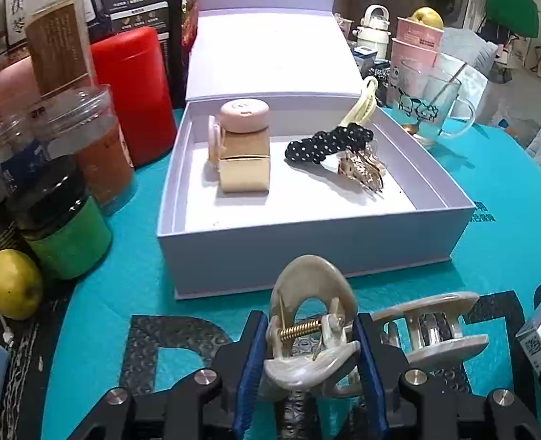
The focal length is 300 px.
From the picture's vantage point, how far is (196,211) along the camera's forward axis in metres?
0.258

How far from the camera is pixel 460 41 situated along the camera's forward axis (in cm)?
59.7

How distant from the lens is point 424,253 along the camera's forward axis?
206 millimetres

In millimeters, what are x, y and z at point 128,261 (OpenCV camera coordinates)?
(-115, 31, 219)

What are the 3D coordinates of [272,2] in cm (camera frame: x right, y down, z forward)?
(-0.8, -35.9, 40.0)

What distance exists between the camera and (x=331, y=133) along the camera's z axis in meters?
0.273

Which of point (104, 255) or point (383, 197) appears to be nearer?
point (104, 255)

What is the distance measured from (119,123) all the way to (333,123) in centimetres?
24.8

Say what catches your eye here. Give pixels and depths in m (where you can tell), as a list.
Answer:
- red canister (132, 92): 0.268 m
- yellow-green fruit (13, 283)
- glass mug (435, 112)
- open lavender gift box (308, 249)
- teal mat (104, 303): 0.190 m
- pink round case (244, 115): 0.272 m

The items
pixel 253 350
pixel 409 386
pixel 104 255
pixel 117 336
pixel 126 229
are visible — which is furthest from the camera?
pixel 126 229

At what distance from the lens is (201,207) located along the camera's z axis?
26.2 cm

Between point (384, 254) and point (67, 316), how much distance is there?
240mm

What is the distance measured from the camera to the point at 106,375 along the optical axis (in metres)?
0.151

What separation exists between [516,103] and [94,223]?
98.52 inches

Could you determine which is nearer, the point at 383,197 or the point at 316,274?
the point at 316,274

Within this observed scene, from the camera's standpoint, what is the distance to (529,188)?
315 mm

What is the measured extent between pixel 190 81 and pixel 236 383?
13.44 inches

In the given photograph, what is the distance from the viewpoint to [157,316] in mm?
185
